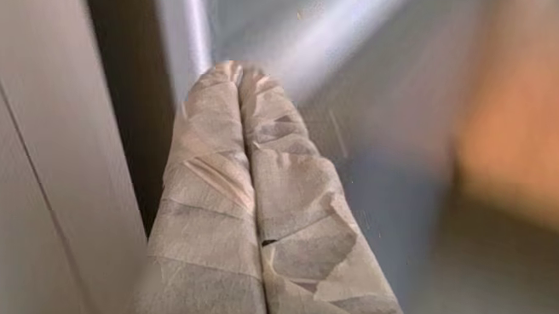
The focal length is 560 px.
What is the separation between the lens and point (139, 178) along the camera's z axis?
1.208 ft

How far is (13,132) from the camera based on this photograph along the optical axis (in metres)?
0.256

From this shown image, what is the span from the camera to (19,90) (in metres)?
0.250

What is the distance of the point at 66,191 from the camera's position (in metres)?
0.303

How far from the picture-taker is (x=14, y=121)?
0.835ft

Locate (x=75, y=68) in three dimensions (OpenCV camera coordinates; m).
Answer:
(-0.107, -0.046, 0.276)

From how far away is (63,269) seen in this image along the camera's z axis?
1.062 feet

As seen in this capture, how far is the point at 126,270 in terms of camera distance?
15.05 inches

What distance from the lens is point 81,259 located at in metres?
0.335

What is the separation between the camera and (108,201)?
0.339 meters
